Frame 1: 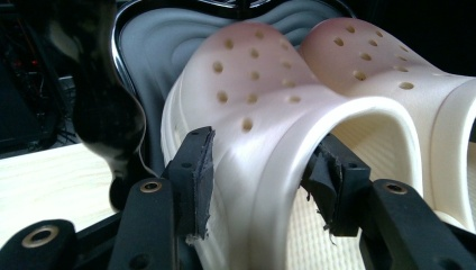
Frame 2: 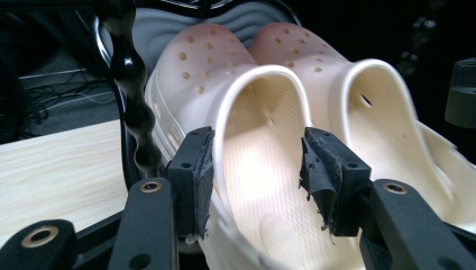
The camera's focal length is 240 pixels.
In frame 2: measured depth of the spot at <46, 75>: 1.815 m
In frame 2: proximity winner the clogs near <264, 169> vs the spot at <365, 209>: The spot at <365, 209>
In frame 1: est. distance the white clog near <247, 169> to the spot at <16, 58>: 1.875 m
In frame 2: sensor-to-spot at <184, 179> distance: 0.074 m
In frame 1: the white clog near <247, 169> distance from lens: 0.093 m
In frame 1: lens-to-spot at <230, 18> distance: 0.266 m
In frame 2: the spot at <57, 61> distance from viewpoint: 1.805 m
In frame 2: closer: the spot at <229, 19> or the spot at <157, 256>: The spot at <157, 256>
